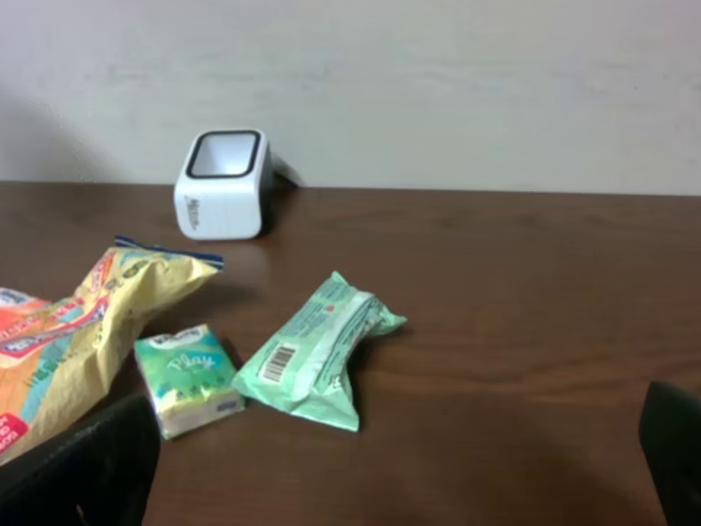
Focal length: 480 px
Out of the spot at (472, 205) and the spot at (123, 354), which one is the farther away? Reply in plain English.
The spot at (472, 205) sits farther back.
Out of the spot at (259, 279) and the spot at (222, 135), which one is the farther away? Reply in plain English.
The spot at (222, 135) sits farther back.
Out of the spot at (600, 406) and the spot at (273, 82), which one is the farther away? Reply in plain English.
The spot at (273, 82) sits farther back.
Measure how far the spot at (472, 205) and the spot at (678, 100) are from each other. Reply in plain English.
Around 25.9 centimeters, point to point.
